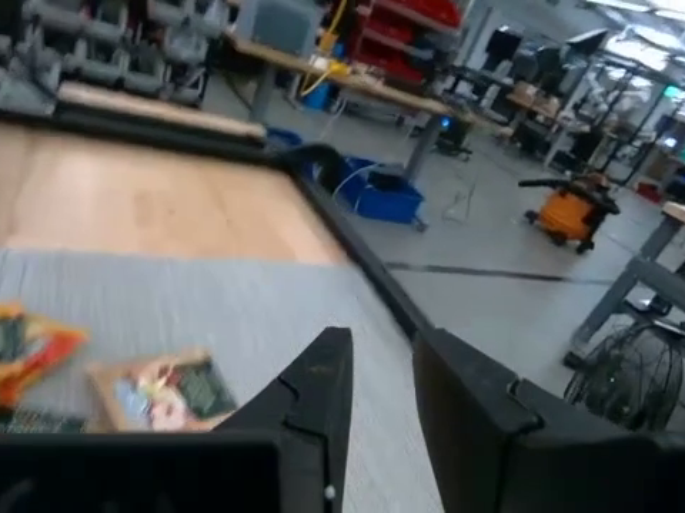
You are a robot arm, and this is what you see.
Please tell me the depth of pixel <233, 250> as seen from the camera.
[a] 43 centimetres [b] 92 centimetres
a
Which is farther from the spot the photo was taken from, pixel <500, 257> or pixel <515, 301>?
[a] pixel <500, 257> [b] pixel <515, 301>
a
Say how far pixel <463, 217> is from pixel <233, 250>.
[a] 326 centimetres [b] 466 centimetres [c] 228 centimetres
a
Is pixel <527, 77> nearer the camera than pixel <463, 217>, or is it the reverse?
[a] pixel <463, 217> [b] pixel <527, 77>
a
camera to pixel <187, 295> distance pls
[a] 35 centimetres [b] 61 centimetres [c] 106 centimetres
a
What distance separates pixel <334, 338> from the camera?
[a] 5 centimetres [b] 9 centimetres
b
